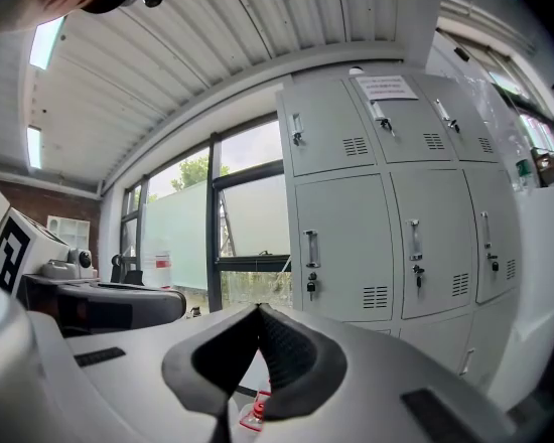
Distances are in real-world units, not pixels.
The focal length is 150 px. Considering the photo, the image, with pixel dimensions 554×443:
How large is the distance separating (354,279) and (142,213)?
9.617 feet

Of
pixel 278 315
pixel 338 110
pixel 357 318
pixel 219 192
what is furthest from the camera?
pixel 219 192

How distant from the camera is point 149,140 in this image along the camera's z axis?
5.064 feet

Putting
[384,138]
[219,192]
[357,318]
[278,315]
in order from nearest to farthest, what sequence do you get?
[278,315] < [357,318] < [384,138] < [219,192]

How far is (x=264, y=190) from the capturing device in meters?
1.416

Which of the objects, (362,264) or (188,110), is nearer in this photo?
(362,264)

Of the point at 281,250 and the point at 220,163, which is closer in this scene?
the point at 281,250

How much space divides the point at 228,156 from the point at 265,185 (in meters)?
0.625

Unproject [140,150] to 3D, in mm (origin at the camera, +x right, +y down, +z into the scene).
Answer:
(-1997, -1096, 1645)

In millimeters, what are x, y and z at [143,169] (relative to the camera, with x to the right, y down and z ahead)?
(-2226, -913, 1955)

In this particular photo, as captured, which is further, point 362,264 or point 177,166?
point 177,166

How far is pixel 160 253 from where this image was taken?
1009mm

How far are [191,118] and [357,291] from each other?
2.128 meters

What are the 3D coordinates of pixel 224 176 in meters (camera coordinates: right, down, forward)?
(-0.534, -0.464, 1.468)

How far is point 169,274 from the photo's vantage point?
1.050m

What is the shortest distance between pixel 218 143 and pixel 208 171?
397 millimetres

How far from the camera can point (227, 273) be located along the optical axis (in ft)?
4.835

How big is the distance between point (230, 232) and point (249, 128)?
3.861 ft

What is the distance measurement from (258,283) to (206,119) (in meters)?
1.830

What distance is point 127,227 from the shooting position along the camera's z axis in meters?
2.193

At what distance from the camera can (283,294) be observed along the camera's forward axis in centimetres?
131.4

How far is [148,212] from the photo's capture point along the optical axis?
198.1 centimetres

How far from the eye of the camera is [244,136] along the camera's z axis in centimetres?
158.0
